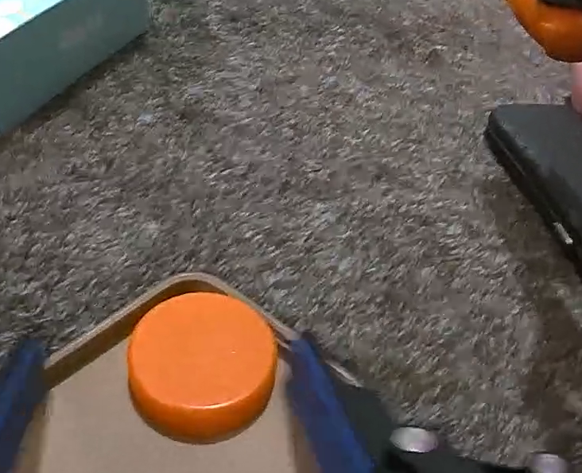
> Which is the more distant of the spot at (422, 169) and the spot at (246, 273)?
the spot at (422, 169)
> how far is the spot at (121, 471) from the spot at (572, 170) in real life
20.6 cm
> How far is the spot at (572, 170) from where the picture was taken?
19.3 cm
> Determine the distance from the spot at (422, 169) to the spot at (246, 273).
9.3 cm
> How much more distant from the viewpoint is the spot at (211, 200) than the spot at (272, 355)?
5.1 cm
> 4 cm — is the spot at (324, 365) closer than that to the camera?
no
